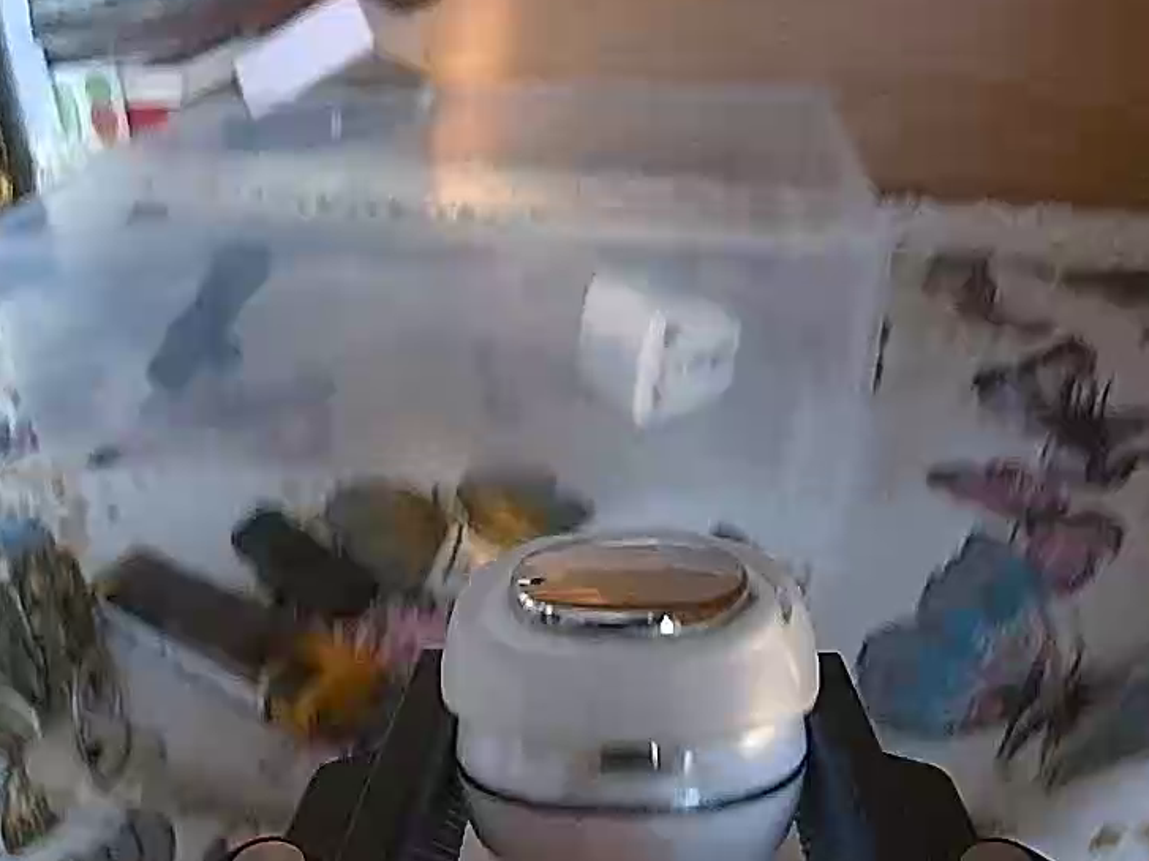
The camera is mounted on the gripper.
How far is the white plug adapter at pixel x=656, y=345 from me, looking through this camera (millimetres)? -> Roughly 228 mm from the viewpoint.
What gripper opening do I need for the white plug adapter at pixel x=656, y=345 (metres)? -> roughly 0.038 m
